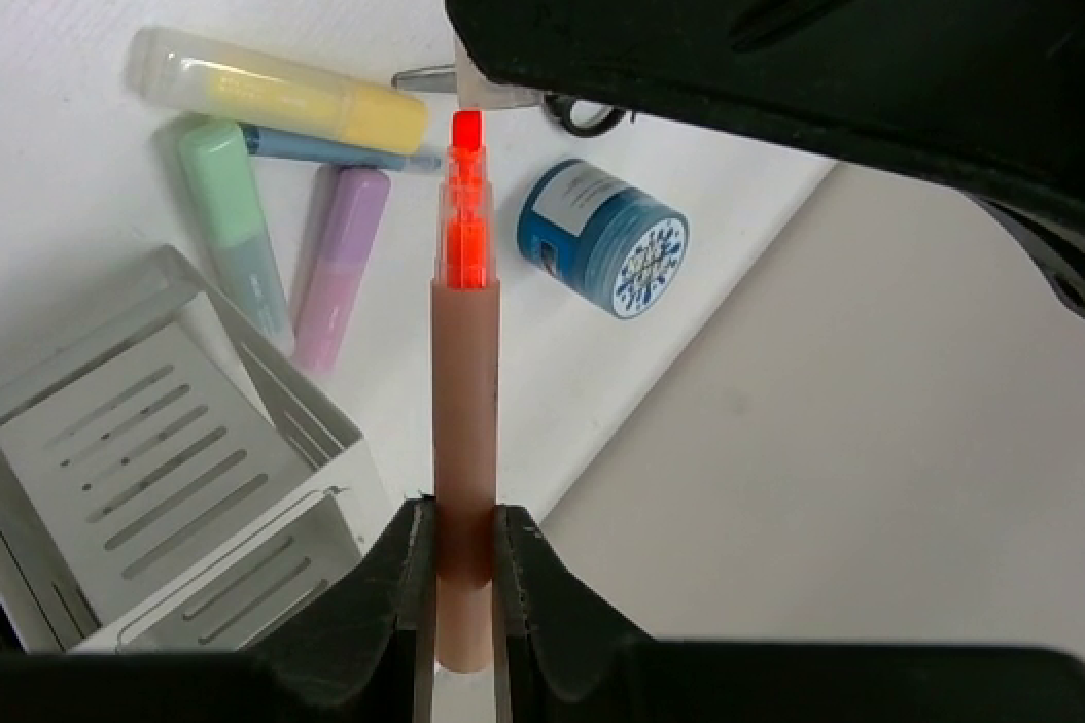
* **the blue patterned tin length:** 9 cm
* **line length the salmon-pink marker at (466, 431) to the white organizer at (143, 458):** 16 cm
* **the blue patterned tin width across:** 6 cm
